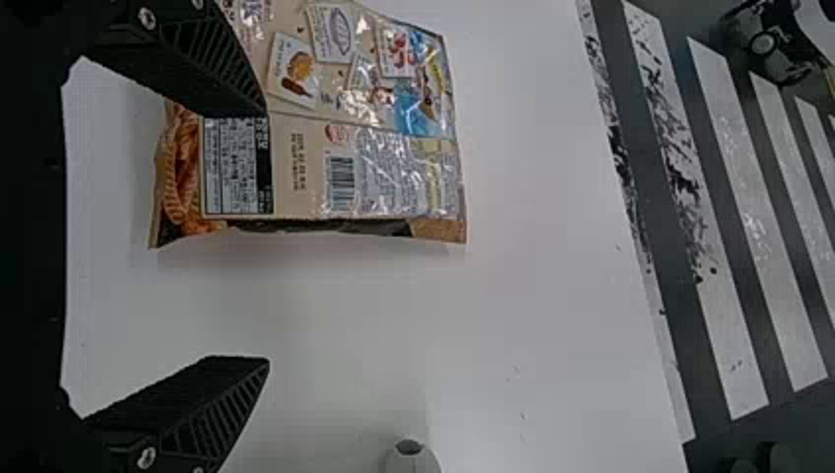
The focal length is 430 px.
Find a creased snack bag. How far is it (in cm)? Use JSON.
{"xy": [339, 164], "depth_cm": 26.8}
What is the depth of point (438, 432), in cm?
30.0
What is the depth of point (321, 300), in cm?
28.1
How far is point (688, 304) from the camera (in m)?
1.941
